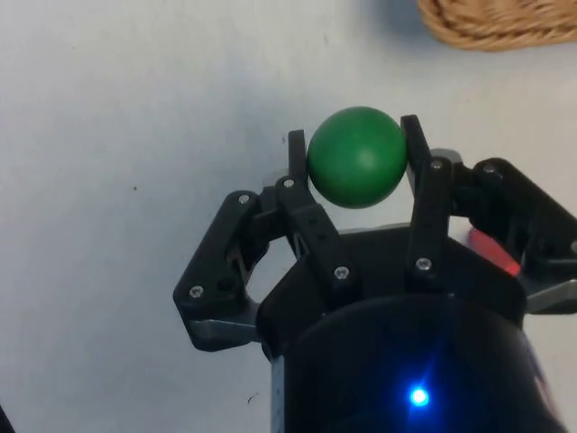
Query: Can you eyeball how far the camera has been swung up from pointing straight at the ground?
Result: 29 deg
